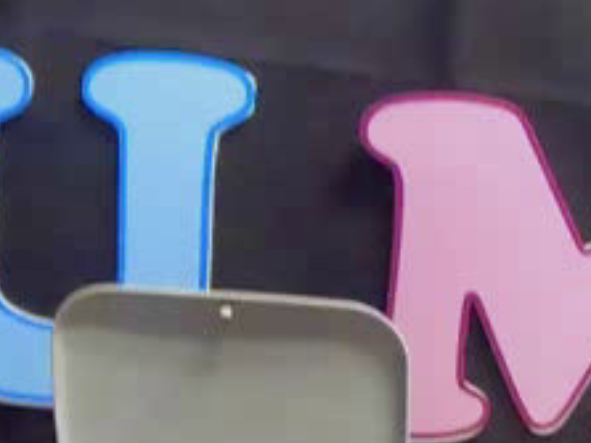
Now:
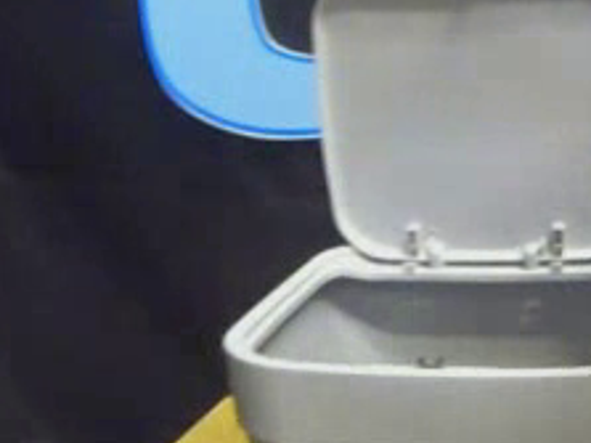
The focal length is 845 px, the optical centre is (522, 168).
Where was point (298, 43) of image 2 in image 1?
[32, 311]
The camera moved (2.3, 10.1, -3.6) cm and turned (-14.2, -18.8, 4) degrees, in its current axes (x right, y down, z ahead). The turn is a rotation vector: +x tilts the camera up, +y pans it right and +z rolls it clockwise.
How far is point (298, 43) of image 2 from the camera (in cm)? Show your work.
In image 1: (32, 311)
Lens distortion: too large to triangulate
Estimated depth ≈ 71.2 cm
